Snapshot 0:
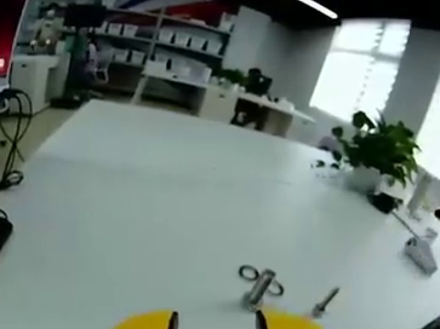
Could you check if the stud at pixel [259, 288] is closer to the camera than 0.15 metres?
nope
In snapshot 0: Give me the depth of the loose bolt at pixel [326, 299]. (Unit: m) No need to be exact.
0.3 metres
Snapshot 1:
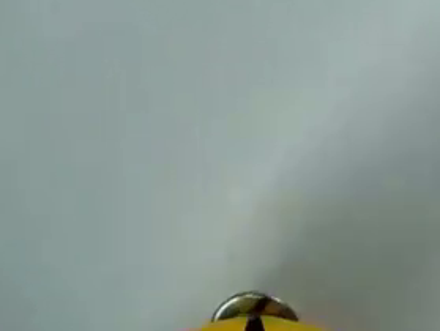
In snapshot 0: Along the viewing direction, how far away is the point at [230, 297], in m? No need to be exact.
0.3 metres
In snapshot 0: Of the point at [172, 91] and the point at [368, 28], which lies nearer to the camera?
the point at [368, 28]
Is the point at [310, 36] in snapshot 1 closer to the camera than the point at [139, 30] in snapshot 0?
yep
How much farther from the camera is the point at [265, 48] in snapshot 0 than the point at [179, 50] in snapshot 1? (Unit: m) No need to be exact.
5.5 metres
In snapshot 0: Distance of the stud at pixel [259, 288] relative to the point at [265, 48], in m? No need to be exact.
6.2 metres
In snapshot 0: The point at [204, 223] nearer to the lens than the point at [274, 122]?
yep
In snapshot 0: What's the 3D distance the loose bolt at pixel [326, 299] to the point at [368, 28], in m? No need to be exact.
4.4 metres
